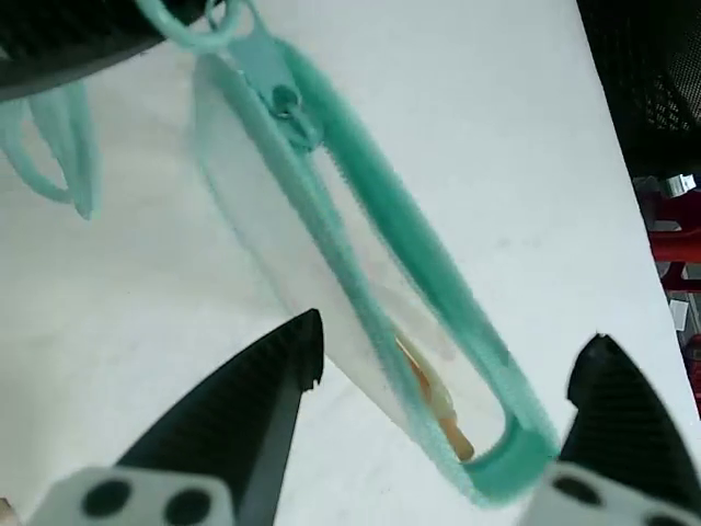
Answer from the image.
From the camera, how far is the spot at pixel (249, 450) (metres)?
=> About 0.089 m from the camera.
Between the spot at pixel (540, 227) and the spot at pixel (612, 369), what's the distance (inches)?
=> Estimated: 12.5 in.
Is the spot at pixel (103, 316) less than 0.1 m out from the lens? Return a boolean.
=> false
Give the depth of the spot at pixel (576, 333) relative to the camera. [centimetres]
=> 42.8 cm from the camera.
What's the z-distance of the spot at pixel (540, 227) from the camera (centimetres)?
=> Roughly 40.8 cm from the viewpoint.
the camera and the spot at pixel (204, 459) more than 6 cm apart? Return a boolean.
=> true
